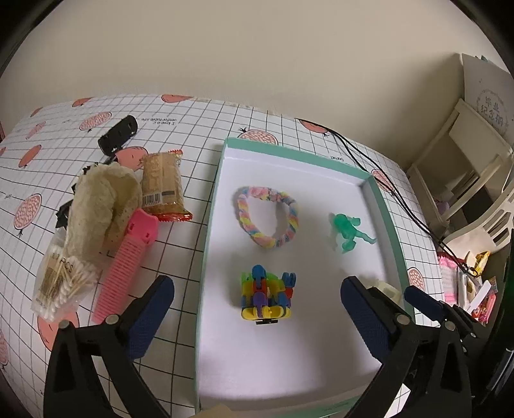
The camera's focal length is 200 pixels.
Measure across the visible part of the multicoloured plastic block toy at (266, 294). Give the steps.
Real size ≈ 3.8 cm
Endpoints: (242, 291), (291, 299)
Size in pixels = √((291 − 242)² + (299 − 291)²) = 50 px
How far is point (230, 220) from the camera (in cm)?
20.0
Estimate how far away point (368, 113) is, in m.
0.367
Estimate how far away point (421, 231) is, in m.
0.288
